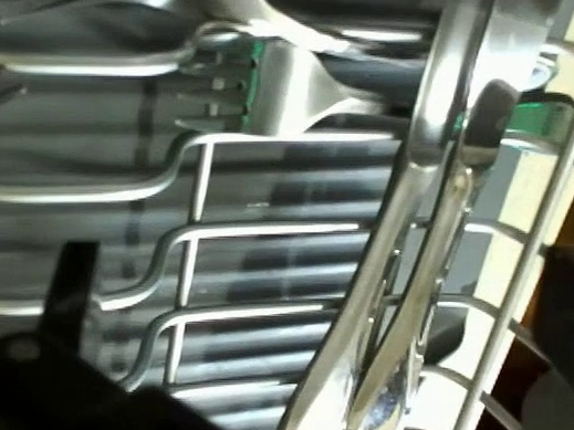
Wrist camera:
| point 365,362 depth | 291 millimeters |
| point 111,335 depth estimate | 259 millimeters |
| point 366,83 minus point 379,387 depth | -51 millimeters |
